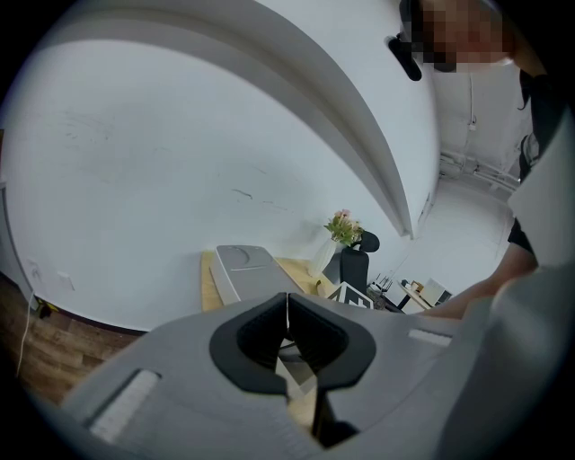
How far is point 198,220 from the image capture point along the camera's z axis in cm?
42.2

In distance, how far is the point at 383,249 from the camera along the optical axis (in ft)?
5.551

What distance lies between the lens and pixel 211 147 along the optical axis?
351 mm

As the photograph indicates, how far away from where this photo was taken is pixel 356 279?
91.7 cm

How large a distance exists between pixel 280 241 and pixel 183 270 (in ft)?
1.476

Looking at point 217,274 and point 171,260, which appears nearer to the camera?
point 217,274

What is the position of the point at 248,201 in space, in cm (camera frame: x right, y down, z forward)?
(-14.9, -10.1, 49.2)

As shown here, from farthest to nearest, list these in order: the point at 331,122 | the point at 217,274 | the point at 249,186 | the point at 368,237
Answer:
the point at 368,237
the point at 331,122
the point at 249,186
the point at 217,274

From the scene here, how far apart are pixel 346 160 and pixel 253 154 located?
0.501m

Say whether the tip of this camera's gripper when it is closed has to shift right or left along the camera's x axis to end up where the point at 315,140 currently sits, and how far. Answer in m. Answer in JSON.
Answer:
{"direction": "right", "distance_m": 0.111}

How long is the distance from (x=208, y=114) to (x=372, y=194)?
109.4 cm

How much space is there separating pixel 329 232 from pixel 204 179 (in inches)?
28.39

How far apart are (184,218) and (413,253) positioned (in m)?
3.797

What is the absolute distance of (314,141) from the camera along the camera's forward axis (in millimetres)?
517

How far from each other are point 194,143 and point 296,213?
0.483 metres

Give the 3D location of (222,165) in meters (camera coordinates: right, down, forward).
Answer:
(-0.214, -0.204, 0.392)

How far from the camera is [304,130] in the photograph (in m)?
0.473

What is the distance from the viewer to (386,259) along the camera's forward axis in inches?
81.52

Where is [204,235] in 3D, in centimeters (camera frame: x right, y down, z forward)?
(-31.0, 2.7, 45.4)

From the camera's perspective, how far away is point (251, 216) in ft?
1.714

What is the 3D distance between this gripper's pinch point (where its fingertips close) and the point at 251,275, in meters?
0.276

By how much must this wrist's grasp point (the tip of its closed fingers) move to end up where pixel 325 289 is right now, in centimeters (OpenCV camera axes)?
(15.7, 21.7, 44.6)

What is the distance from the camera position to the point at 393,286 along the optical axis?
2205 mm

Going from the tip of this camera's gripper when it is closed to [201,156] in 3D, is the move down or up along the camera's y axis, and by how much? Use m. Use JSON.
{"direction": "up", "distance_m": 0.275}

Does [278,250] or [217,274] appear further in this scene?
[278,250]

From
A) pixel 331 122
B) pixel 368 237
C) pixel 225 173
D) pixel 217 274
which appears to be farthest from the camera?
pixel 368 237
